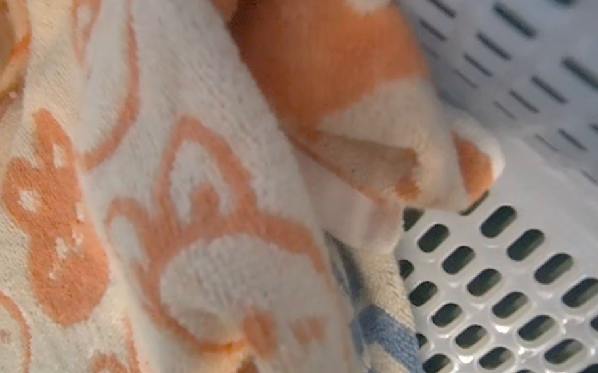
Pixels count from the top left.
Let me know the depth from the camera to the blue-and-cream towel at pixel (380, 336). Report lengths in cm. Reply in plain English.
The camera sees the blue-and-cream towel at pixel (380, 336) at a depth of 12.6 cm.
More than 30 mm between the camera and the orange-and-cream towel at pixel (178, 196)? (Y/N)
Y
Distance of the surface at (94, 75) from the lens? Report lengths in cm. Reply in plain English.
Relative to the camera, the surface at (94, 75) sits at a depth of 8.8 cm.
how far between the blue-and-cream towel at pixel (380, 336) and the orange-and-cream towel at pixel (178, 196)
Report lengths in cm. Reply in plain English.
A straight line from the blue-and-cream towel at pixel (380, 336) to the orange-and-cream towel at pixel (178, 196) would be 7.6 cm long.
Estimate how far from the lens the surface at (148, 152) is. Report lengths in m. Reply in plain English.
The surface at (148, 152) is at a depth of 0.080 m.
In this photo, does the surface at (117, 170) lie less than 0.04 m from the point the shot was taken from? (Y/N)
N
